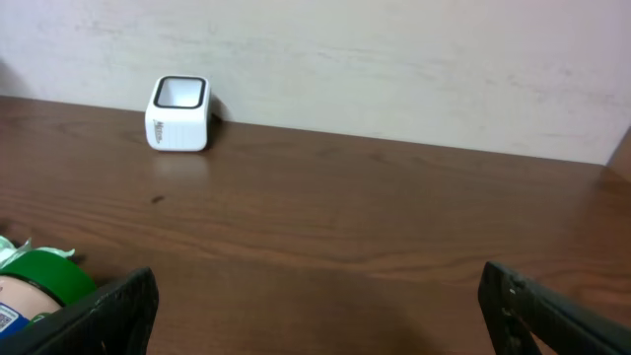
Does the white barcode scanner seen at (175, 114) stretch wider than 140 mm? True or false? false
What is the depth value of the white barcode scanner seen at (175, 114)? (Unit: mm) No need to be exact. 467 mm
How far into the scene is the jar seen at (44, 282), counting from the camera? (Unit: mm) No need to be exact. 208 mm
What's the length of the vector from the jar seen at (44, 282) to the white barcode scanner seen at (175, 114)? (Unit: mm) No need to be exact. 306 mm
